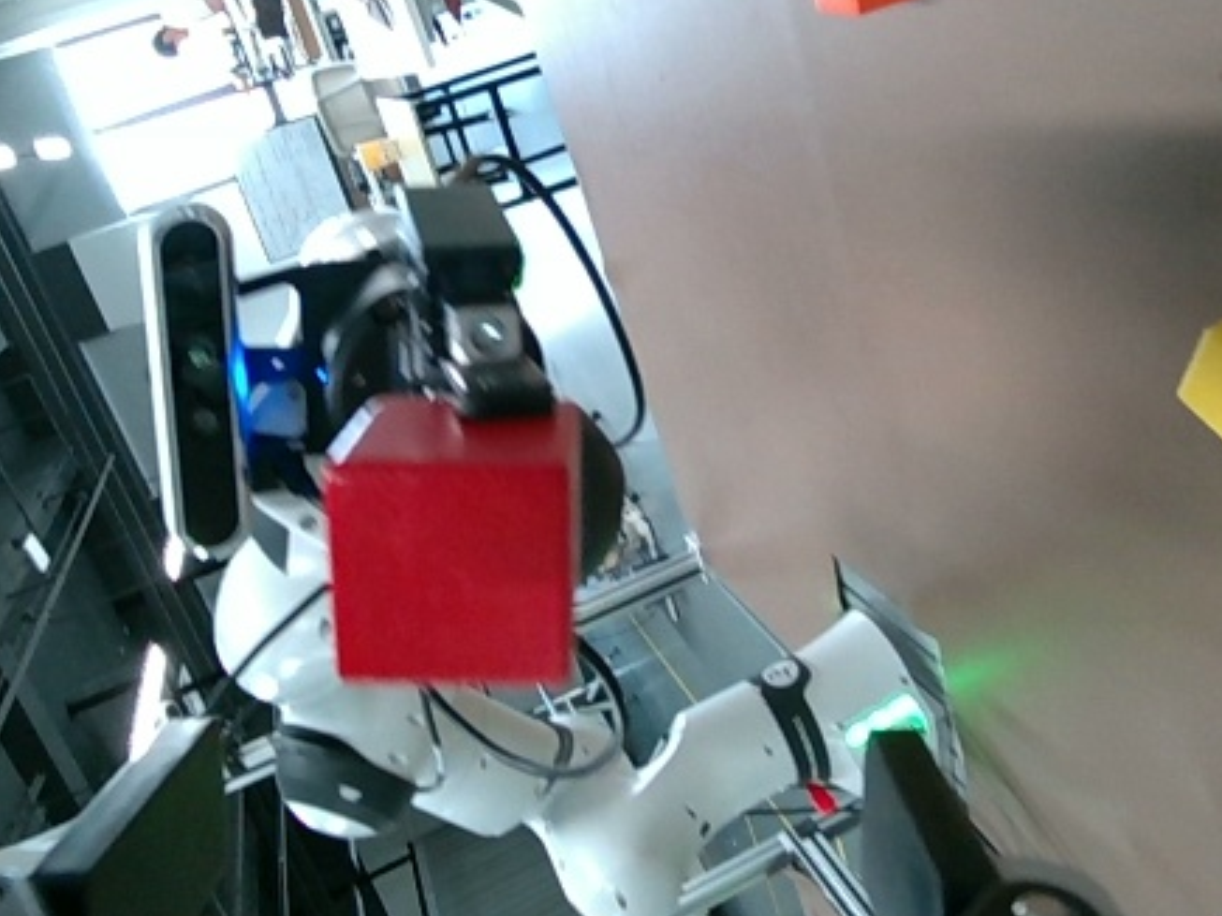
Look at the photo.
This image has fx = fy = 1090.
11 cm: is the red block at (x=448, y=512) wider than that? Answer yes or no.
No.
